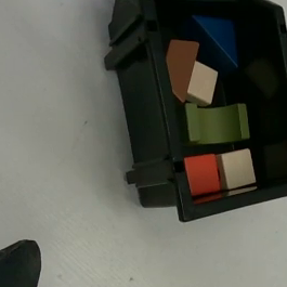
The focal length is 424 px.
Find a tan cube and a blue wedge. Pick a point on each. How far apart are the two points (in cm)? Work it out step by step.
Tan cube: at (238, 167), depth ≈ 33.8 cm
Blue wedge: at (217, 40), depth ≈ 34.2 cm
Gap in the image plane ≈ 10.5 cm
Depth gap = 34.2 − 33.8 = 0.4 cm
Distance = √(gap in the image plane² + depth gap²) = √(10.5² + 0.4²) = 10.5 cm
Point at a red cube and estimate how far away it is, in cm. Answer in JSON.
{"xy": [200, 175], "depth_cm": 32.0}
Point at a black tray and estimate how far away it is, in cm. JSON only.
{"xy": [141, 100], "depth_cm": 29.6}
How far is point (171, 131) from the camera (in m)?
0.26
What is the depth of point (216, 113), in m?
0.35
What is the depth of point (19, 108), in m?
0.29
